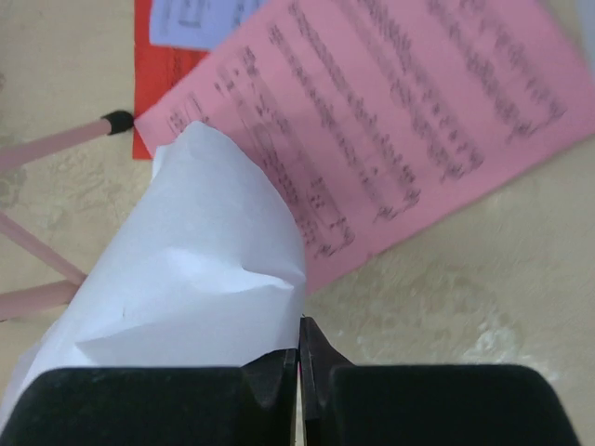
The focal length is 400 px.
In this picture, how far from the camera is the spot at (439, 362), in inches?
It's roughly 11 inches from the lens.
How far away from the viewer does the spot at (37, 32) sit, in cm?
41 centimeters.
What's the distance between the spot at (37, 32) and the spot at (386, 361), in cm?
46 centimeters
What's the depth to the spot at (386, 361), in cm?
Somewhere near 29 centimeters.
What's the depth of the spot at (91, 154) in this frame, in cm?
39 centimeters, roughly.
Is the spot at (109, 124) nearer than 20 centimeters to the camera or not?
No
